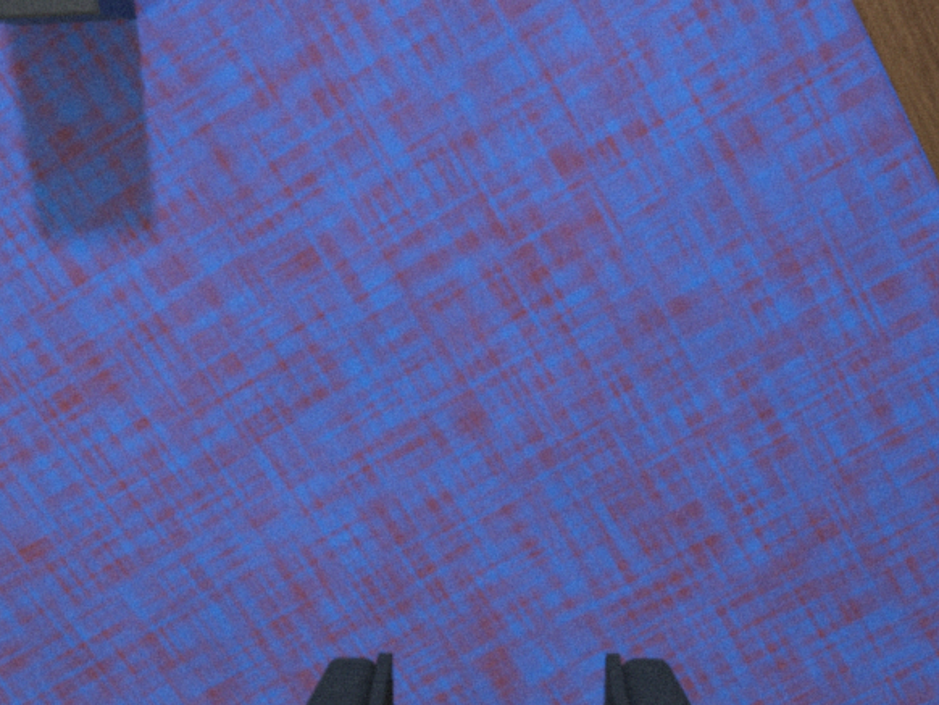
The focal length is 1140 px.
does the gripper's pointing line pass within 4 centimeters of the surface at (371, 63)
A. No
B. Yes
-> A
By how much, and which way, is the surface at (121, 657) off to the side of the gripper?
A. 13.8 centimeters to the left
B. 13.8 centimeters to the right
-> A
what's the forward distance to the surface at (121, 657) from the fingertips along the approach axis
A. 13.7 centimeters
B. 24.3 centimeters
C. 43.1 centimeters
-> B
if the hand moves 56 centimeters straight ahead, does it still fall short of the surface at (371, 63)
A. Yes
B. No
-> B
